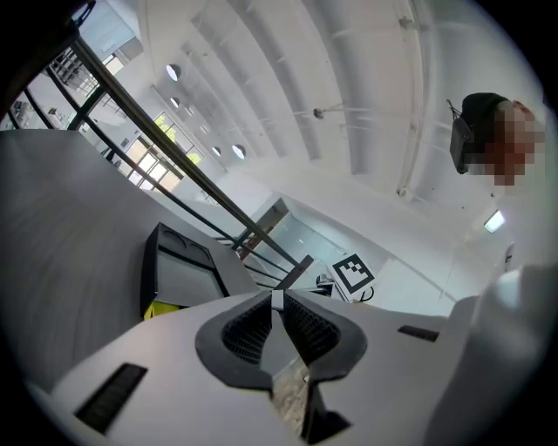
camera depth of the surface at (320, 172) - 3.3 meters
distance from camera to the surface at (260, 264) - 4.4 meters
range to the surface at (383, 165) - 2.1 meters
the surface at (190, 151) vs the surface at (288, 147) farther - the surface at (190, 151)
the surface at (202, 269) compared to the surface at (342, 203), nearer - the surface at (202, 269)
